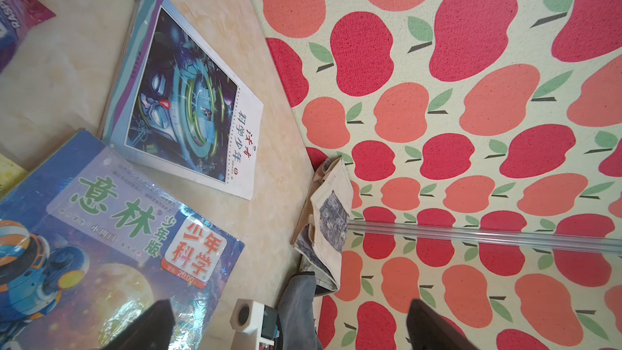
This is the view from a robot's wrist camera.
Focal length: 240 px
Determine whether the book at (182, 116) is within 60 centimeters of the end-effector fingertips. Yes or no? Yes
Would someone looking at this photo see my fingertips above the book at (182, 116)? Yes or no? No
